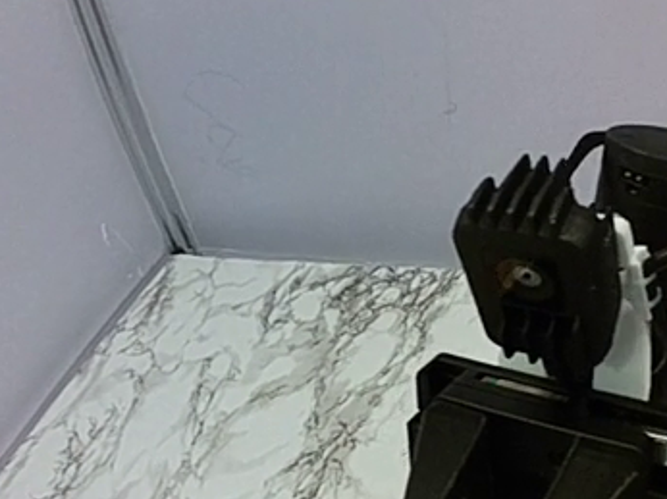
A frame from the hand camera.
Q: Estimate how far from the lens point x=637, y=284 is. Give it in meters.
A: Its depth is about 0.162 meters.
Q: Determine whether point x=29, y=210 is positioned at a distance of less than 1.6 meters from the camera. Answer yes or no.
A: yes
